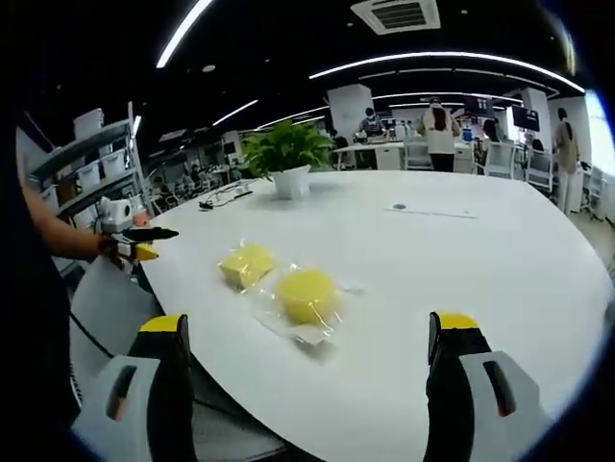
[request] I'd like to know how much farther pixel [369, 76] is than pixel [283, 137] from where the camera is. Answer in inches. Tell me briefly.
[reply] Around 127.3 inches deeper.
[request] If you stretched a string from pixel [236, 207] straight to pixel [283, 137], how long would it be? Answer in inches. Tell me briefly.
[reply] Around 15.8 inches, point to point.
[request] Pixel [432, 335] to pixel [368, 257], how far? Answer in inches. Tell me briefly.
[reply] 11.8 inches or so.
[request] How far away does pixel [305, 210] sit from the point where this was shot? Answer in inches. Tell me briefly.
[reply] 26.9 inches, roughly.
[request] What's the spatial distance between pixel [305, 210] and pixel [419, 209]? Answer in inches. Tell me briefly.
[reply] My estimate is 14.5 inches.
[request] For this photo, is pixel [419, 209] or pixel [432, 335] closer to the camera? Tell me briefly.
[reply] Pixel [432, 335], by the look of it.
